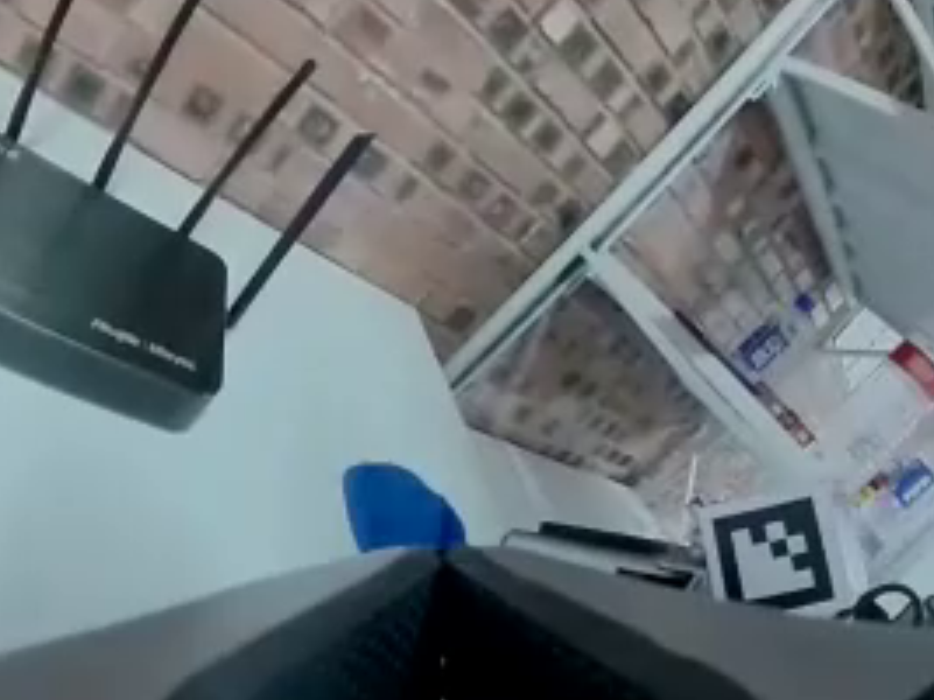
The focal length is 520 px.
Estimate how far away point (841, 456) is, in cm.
64.4
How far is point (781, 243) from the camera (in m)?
1.09
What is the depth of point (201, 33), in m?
0.54
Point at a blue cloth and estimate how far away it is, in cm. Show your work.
Pixel: (390, 505)
Endpoints: (348, 508), (449, 504)
Span in the image = √((449 − 348)² + (508 − 504)²) = 101 px
Real span ≈ 7.9 cm
Distance = focal length × real span ÷ span in the image = 520 × 7.9 ÷ 101 = 40.7 cm
